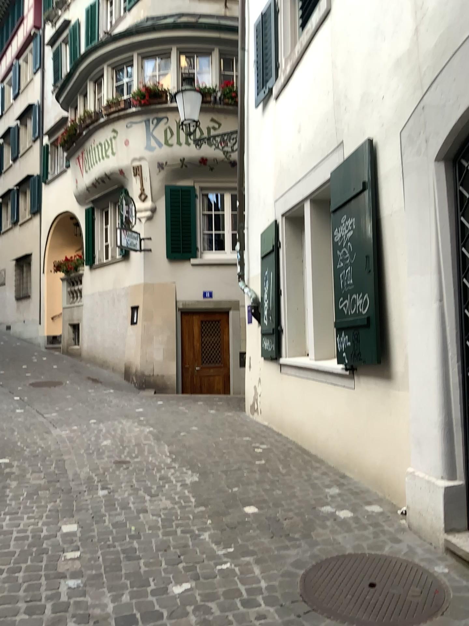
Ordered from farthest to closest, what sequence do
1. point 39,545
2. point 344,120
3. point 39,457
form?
point 39,457 → point 344,120 → point 39,545

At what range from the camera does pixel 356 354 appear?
4105 millimetres

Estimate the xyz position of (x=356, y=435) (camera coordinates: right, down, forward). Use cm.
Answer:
(101, 105, 427)

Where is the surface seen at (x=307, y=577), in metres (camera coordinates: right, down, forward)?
(0.39, 1.42, 2.74)

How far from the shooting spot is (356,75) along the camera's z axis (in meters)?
4.07

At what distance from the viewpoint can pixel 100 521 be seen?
3480mm

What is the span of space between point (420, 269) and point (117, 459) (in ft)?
10.6

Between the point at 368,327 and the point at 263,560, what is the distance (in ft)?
5.92

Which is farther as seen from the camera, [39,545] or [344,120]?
[344,120]

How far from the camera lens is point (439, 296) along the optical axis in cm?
301

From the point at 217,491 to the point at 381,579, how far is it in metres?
1.62

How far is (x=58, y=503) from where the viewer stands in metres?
3.78

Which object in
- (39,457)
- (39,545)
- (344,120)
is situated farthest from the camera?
(39,457)

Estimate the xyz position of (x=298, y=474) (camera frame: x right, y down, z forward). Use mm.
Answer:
(547, 1425, 4422)

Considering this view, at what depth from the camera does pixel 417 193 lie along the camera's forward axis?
3.23 meters

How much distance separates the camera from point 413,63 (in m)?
3.26

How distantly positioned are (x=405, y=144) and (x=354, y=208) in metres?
0.79

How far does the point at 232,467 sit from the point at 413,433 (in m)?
1.92

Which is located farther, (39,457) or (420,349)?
(39,457)

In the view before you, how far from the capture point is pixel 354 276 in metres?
4.13

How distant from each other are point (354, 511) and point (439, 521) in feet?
2.45

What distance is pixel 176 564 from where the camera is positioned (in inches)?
113

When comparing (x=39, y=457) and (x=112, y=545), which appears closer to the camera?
(x=112, y=545)
